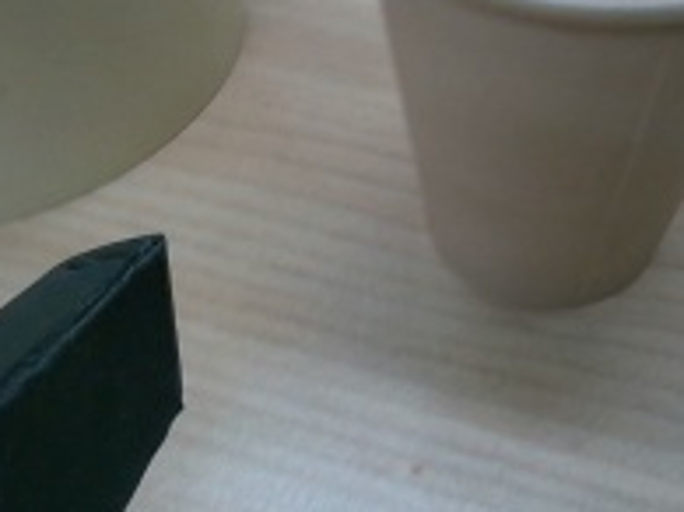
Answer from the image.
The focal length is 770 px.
Which of these is closer to the viewer: the spot at (317,229) or the spot at (5,376)?
1. the spot at (317,229)
2. the spot at (5,376)

2

Who is nearer to the camera, the spot at (71,299) or the spot at (240,205)?
1. the spot at (240,205)
2. the spot at (71,299)

2

Estimate, in the real 3D scene, the distance from the spot at (117,352) to the spot at (296,261).
1. 17.3 cm
2. 9.0 cm

2

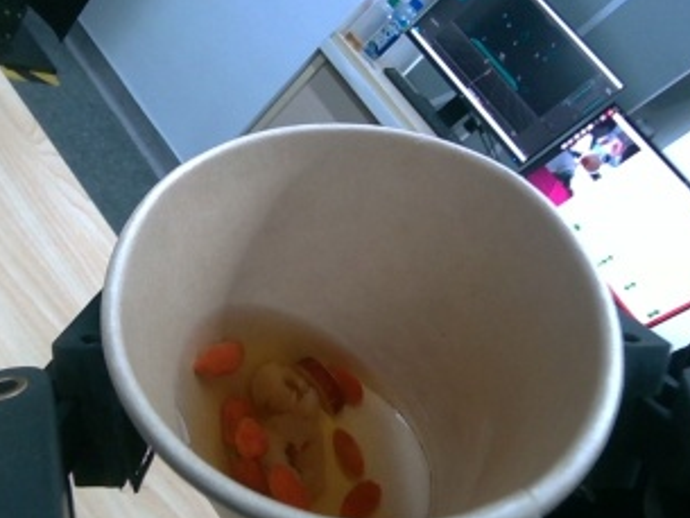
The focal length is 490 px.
Which of these is closer to the viewer: the spot at (50,320) or the spot at (528,19)?
1. the spot at (50,320)
2. the spot at (528,19)

1

Who is nearer to the camera, the spot at (286,102) or the spot at (311,202)?
1. the spot at (286,102)
2. the spot at (311,202)

2

Estimate, in the real 3D scene, the distance from the spot at (311,202) to the spot at (50,320).
1. 60.4 cm
2. 33.1 cm
3. 110.2 cm

2

